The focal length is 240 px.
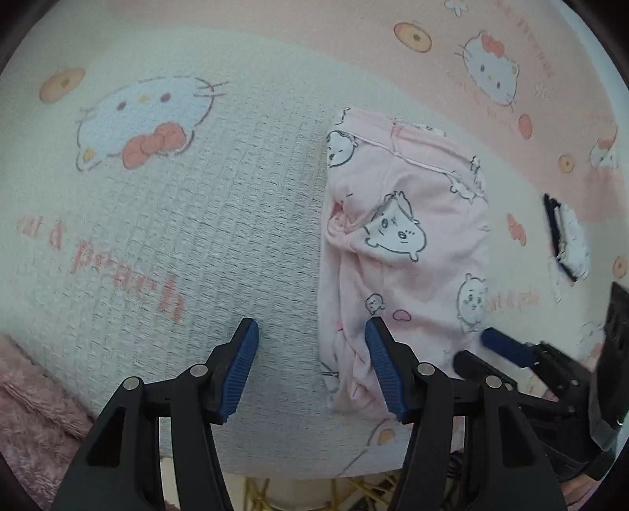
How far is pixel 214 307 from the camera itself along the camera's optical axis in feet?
0.40

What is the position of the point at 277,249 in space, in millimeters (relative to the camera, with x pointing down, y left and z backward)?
(-7, 20, -138)

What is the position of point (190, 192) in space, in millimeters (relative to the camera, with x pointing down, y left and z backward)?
(-43, 74, -131)

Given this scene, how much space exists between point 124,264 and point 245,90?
0.535 feet

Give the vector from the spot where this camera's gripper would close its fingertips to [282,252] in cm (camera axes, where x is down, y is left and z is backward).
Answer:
(-4.0, 1.7, -0.8)

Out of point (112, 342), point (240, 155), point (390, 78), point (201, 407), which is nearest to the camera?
point (201, 407)

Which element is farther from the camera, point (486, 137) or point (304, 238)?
point (486, 137)

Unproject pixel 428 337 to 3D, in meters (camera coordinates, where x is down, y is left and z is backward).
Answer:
(0.044, -0.068, -0.125)

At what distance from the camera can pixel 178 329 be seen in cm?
11.3

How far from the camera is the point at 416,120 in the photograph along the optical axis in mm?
210

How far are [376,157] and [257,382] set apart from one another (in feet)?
0.48

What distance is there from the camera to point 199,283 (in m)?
0.12

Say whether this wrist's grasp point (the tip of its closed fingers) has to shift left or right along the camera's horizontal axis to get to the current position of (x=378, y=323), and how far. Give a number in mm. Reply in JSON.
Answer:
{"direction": "right", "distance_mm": 32}

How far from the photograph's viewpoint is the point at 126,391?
0.06 m

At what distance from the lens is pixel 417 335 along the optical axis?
12.4cm

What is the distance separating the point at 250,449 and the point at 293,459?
0.03 meters

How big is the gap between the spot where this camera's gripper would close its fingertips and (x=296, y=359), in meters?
0.02

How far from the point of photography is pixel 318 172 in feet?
0.52

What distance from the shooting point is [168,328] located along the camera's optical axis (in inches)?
4.38

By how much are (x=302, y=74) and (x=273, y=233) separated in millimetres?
171

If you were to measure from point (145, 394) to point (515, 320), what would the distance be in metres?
0.31

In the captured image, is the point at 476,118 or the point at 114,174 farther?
the point at 476,118

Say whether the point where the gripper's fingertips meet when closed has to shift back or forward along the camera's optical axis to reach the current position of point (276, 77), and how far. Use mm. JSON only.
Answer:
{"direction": "forward", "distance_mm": 42}

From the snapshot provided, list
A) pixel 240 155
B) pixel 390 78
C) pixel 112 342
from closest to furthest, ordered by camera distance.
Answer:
pixel 112 342 < pixel 240 155 < pixel 390 78

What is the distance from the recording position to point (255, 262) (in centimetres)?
13.3

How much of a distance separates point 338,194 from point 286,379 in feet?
0.34

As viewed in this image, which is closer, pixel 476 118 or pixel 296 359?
pixel 296 359
